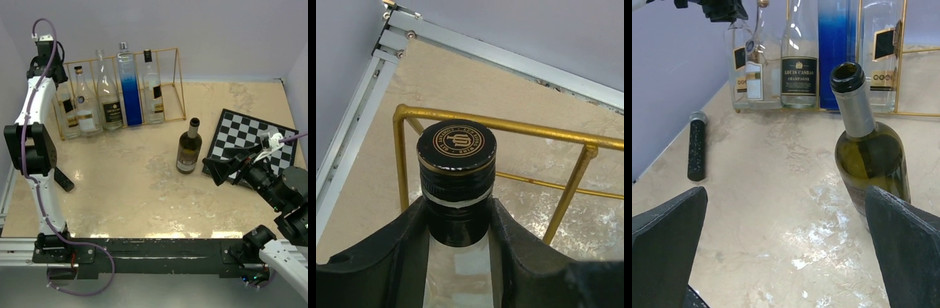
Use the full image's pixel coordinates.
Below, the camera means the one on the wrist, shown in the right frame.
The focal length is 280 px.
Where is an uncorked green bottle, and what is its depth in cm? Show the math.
Location: (871, 154)
Endpoints: (835, 146), (891, 127)
Apparent span = sqrt((891 - 835)**2 + (146 - 127)**2) = 59 px
Physical span ~ 6.0 cm
Depth = focal length * physical span / apparent span = 280 * 6.0 / 59 = 28.5 cm
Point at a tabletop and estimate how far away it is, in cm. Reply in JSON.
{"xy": [766, 192], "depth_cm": 56.6}
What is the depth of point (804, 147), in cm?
59.9
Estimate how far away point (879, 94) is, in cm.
51.6
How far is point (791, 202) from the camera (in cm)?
52.7
